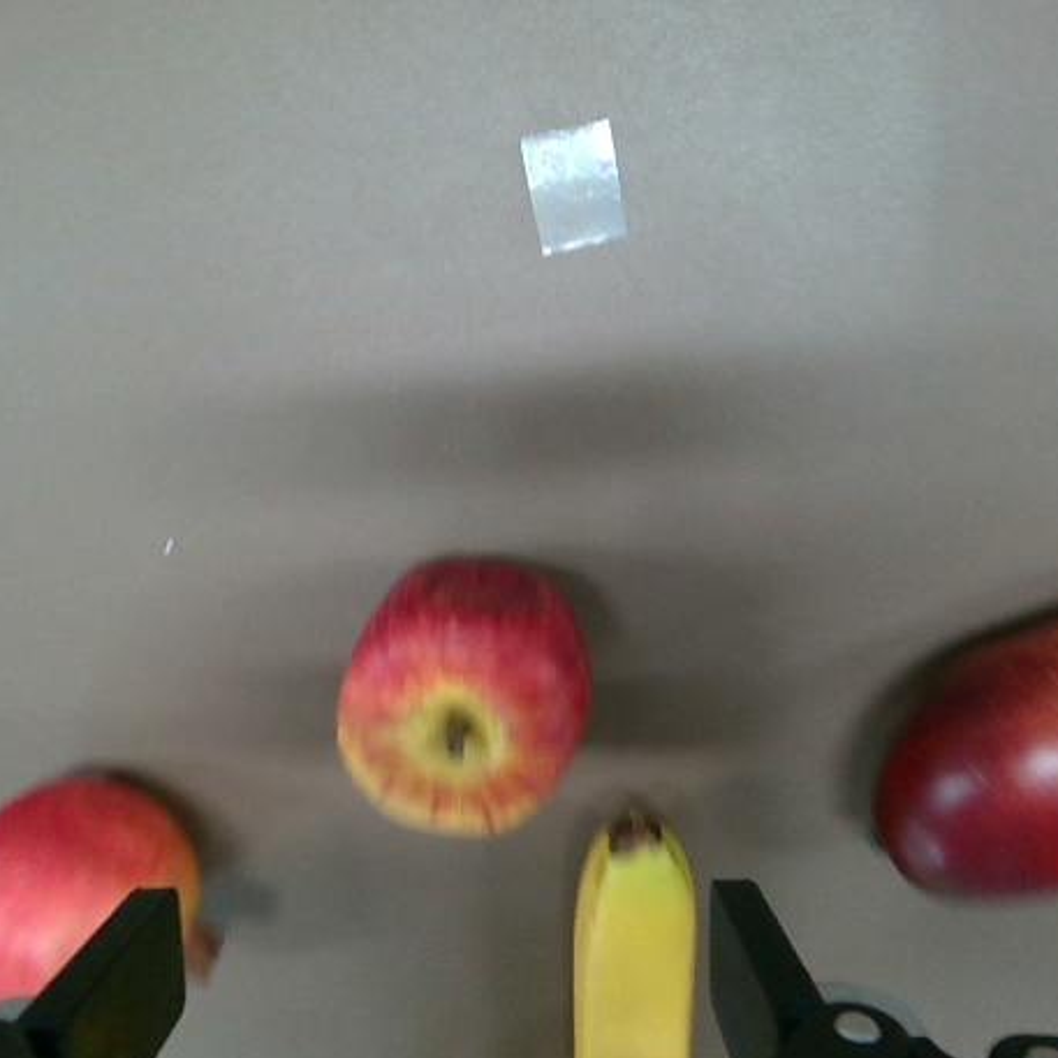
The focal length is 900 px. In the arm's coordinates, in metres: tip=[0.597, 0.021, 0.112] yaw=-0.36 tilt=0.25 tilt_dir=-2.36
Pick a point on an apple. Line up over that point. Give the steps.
Apple: at (461, 725)
Spot straight below the gripper: (491, 736)
Error right in the image: about -0.007 m
Error up in the image: about 0.003 m
Image right, in the arm's axes = (cos(yaw), sin(yaw)) = (cos(-0.36), sin(-0.36)) = (0.936, -0.352)
Image up, in the arm's axes = (-sin(yaw), cos(yaw)) = (0.352, 0.936)
Move = error right * image right + error up * image up = -0.007 * (0.936, -0.352) + 0.003 * (0.352, 0.936) = (-0.005, 0.005) m
New position = tip + move = (0.597, 0.021) + (-0.005, 0.005) = (0.592, 0.026) m
Distance to move = sqrt((-0.005)^2 + 0.005^2) = 0.007 m
Lined up before the move (within 0.02 m)? 0.007 < 0.02, so yes
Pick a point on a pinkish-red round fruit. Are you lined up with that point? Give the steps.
Pinkish-red round fruit: at (47, 892)
Spot straight below the gripper: (491, 736)
Error right in the image: about -0.131 m
Error up in the image: about -0.057 m
Image right, in the arm's axes = (cos(yaw), sin(yaw)) = (cos(-0.36), sin(-0.36)) = (0.936, -0.352)
Image up, in the arm's axes = (-sin(yaw), cos(yaw)) = (0.352, 0.936)
Move = error right * image right + error up * image up = -0.131 * (0.936, -0.352) + (-0.057) * (0.352, 0.936) = (-0.143, -0.007) m
New position = tip + move = (0.597, 0.021) + (-0.143, -0.007) = (0.454, 0.014) m
Distance to move = sqrt((-0.143)^2 + (-0.007)^2) = 0.143 m
Lined up (within 0.02 m)? 0.143 >= 0.02, so no
